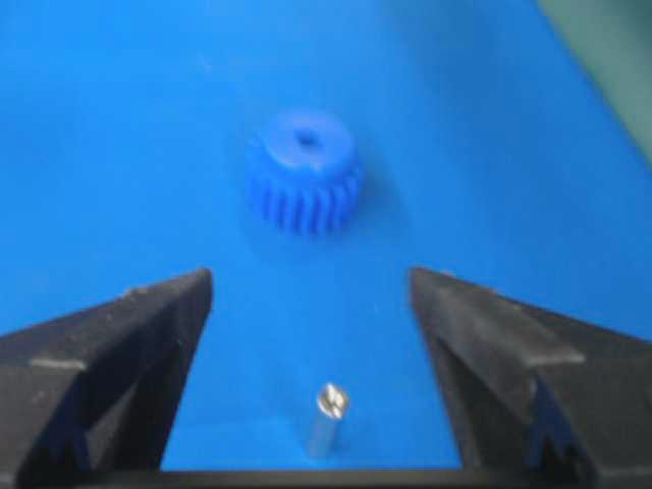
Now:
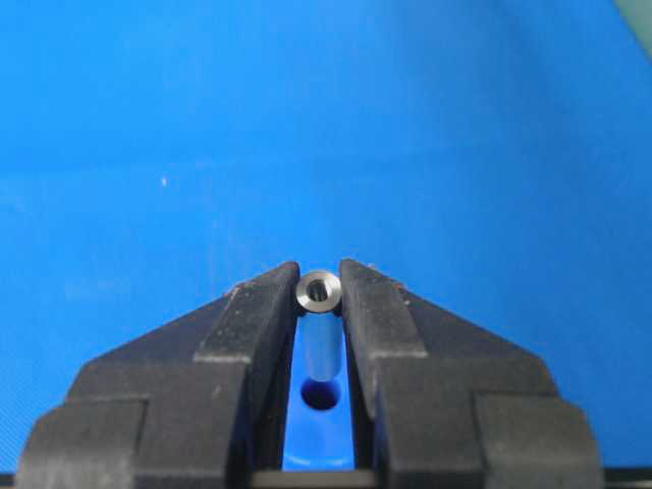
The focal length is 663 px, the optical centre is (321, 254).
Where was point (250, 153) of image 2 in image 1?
[260, 46]
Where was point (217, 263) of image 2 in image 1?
[237, 101]
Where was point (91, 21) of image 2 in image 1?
out of view
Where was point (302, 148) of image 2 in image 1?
[297, 45]
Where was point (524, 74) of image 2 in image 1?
[457, 17]
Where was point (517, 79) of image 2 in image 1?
[451, 19]
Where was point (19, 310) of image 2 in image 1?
[103, 115]
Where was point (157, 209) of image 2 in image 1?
[196, 70]
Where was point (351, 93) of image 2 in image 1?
[333, 18]
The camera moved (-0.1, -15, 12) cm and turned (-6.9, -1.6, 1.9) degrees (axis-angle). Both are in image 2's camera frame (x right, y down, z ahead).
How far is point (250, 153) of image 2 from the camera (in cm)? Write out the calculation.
Match in image 1: (260, 46)
Lens distortion: small
With the camera's turn undone = (260, 46) rotated by (6.9, 1.6, -1.9) degrees = (268, -43)
Parallax in y = -43 − 153 = -196 px
Pixels from centre = -43 − 254 = -297 px
Depth = (focal length × move down − pixels from centre × move ahead) / parallax = (663 × (-15) − (-297) × 12) / (-196) = (-9945 − (-3564)) / (-196) = -6381 / (-196) = 32.6 cm
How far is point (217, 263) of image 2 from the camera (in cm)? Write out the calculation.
Match in image 1: (237, 101)
Lens distortion: small
With the camera's turn undone = (237, 101) rotated by (6.9, 1.6, -1.9) degrees = (247, 17)
Parallax in y = 17 − 263 = -246 px
Pixels from centre = 17 − 254 = -237 px
Depth = (focal length × move down − pixels from centre × move ahead) / parallax = (663 × (-15) − (-237) × 12) / (-246) = (-9945 − (-2844)) / (-246) = -7101 / (-246) = 28.9 cm
